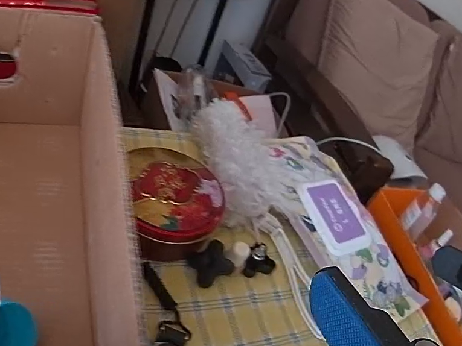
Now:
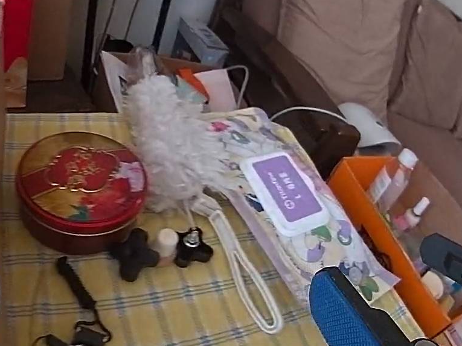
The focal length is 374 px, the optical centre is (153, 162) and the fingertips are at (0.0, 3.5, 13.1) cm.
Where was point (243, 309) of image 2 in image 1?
[299, 317]
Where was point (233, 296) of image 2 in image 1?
[291, 305]
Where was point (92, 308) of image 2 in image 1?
[174, 310]
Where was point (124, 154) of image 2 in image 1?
[203, 172]
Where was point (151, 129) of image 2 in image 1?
[225, 151]
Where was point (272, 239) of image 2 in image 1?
[324, 257]
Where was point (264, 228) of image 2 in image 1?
[317, 246]
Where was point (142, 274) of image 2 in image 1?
[216, 281]
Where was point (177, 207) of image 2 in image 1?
[245, 223]
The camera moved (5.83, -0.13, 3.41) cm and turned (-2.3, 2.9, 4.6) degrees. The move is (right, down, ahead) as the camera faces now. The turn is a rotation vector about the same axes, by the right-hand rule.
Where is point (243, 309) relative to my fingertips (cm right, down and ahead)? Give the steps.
Same point in image 1: (299, 317)
Lens distortion: too large to triangulate
Depth: about 29.8 cm
Right of the camera: about 7.8 cm
Down from the camera: about 12.8 cm
From the fingertips = (right, down, depth) - fingertips = (7.8, 12.8, 29.8) - (0.0, 3.5, 13.1) = (7.8, 9.3, 16.7) cm
Between the fingers? no
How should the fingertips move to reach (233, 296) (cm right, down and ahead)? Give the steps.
Same point in image 1: (291, 305)
Lens distortion: too large to triangulate
Depth: about 30.6 cm
Right of the camera: about 7.0 cm
Down from the camera: about 11.8 cm
From the fingertips = (right, down, depth) - fingertips = (7.0, 11.8, 30.6) - (0.0, 3.5, 13.1) = (7.0, 8.3, 17.5) cm
Between the fingers? no
